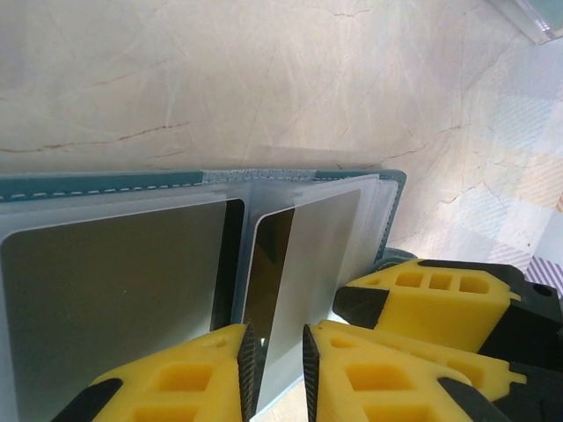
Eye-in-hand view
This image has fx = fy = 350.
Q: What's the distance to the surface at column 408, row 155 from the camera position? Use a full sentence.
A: The estimated depth of the surface at column 408, row 155 from the camera is 161 millimeters.
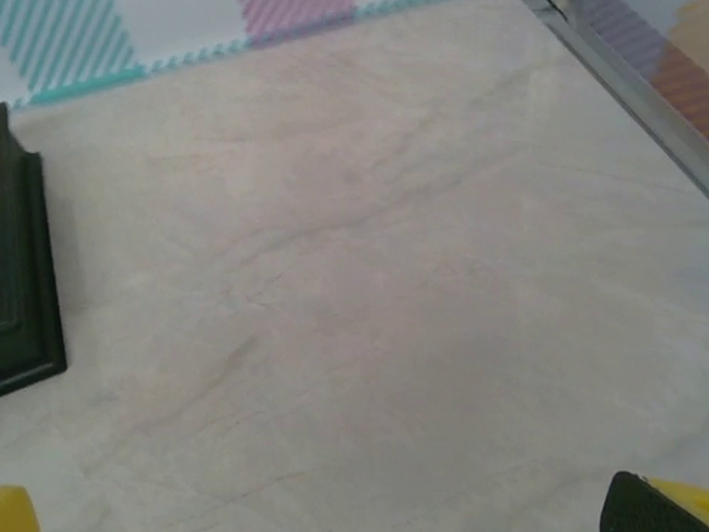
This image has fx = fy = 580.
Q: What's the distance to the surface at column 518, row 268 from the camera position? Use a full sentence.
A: The estimated depth of the surface at column 518, row 268 from the camera is 285 millimeters.
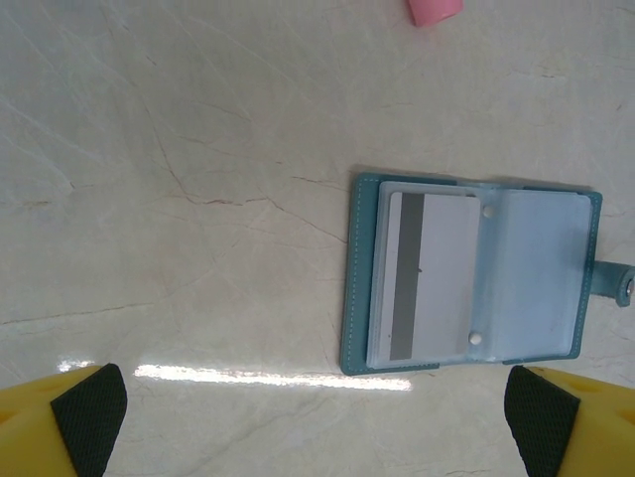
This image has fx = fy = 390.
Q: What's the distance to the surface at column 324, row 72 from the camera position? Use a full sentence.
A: The estimated depth of the surface at column 324, row 72 from the camera is 184 millimeters.
